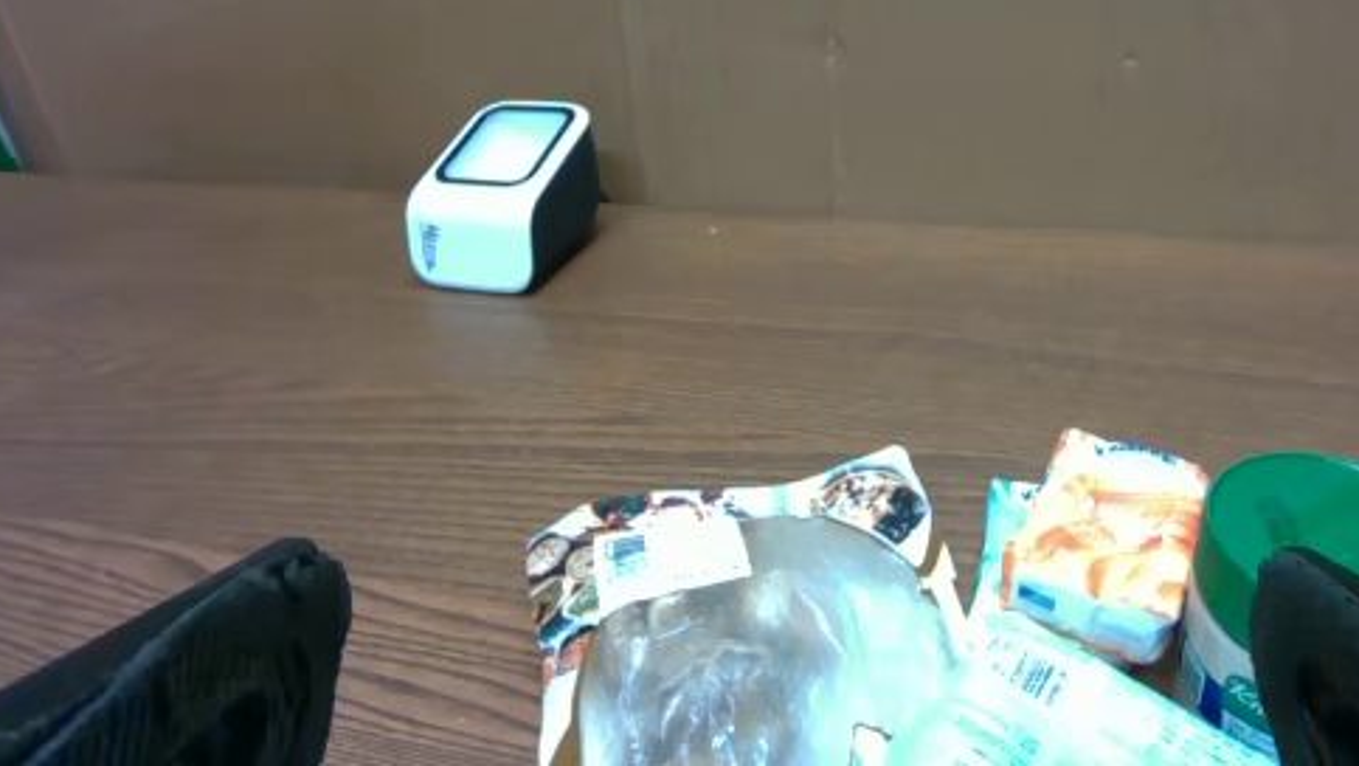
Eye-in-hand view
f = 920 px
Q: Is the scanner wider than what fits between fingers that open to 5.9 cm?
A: yes
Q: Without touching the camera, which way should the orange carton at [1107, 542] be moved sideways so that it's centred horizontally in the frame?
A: left
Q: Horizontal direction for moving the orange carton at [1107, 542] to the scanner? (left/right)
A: left
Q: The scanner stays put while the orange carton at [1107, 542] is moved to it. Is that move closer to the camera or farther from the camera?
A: farther
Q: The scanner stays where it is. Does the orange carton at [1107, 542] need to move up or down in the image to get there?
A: up
